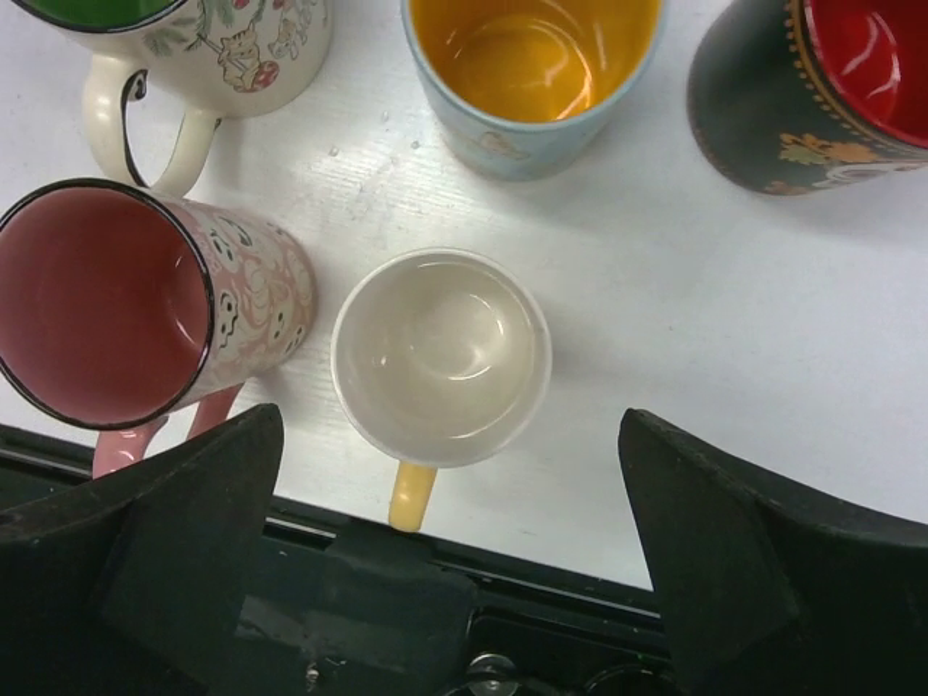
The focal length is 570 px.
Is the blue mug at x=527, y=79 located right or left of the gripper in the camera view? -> right
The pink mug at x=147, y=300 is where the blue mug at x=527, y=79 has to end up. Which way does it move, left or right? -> left
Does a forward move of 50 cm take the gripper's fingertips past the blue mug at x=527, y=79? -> yes
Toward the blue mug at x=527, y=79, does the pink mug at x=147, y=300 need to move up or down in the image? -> up
